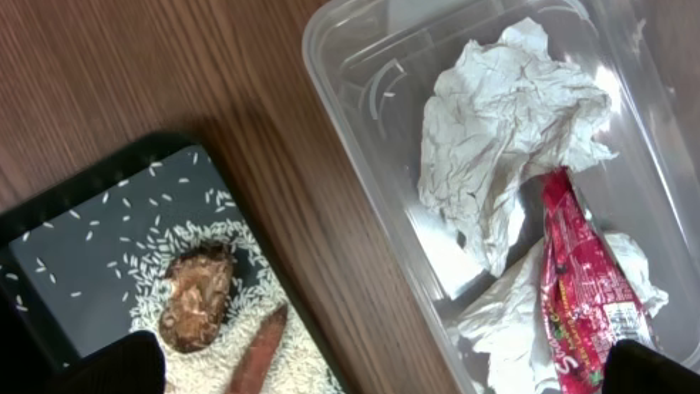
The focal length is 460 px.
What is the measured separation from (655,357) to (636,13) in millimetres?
264

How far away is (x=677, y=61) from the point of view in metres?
0.25

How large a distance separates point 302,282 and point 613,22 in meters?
0.26

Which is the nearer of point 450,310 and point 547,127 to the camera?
point 547,127

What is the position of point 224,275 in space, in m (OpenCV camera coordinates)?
(-0.077, 0.048, 0.291)

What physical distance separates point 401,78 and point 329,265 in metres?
0.13

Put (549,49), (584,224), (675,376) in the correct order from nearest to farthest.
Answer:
(675,376) → (584,224) → (549,49)

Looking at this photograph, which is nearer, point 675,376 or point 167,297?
point 675,376

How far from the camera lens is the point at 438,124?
10.84 inches

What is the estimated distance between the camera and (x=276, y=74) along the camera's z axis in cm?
29.5

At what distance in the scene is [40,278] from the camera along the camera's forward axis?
315 millimetres

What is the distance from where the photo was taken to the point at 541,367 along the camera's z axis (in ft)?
0.92

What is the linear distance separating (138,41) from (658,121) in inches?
13.11

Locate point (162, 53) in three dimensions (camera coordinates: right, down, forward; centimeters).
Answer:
(-11.6, -9.0, 29.6)

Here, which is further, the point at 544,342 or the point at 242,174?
the point at 242,174

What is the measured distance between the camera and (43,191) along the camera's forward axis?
287 millimetres

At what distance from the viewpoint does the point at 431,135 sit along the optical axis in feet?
0.91

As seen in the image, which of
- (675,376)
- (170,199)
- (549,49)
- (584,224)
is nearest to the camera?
(675,376)

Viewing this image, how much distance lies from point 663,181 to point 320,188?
0.744ft

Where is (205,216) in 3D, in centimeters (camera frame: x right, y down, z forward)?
(-9.2, 1.3, 30.5)

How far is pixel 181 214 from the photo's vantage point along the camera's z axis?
0.999 ft

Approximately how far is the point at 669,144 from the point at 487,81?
0.13 meters

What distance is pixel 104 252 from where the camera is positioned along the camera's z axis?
0.31 metres
